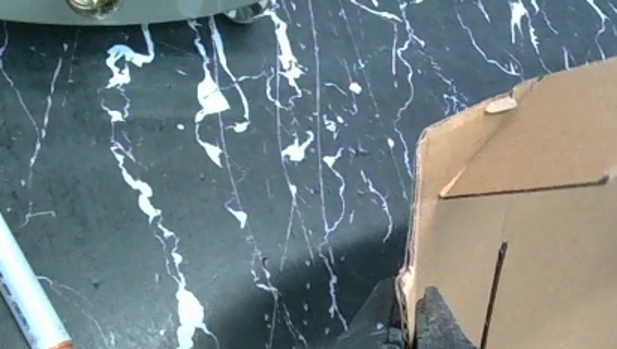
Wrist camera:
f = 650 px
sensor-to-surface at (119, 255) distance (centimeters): 29.0
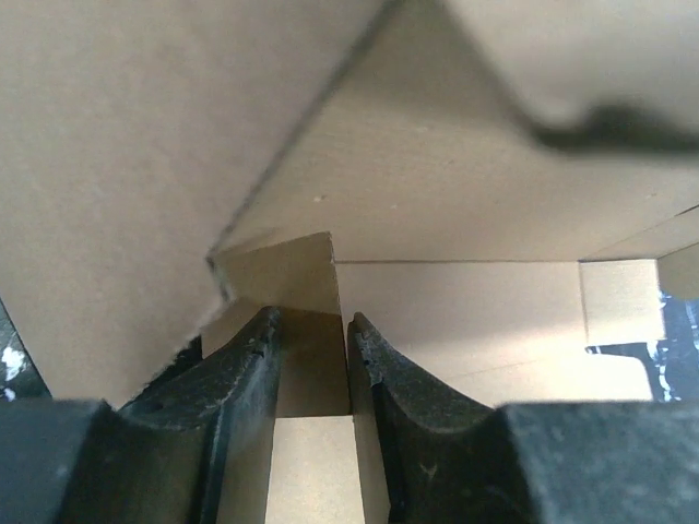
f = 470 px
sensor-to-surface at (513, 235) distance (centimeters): 23.0
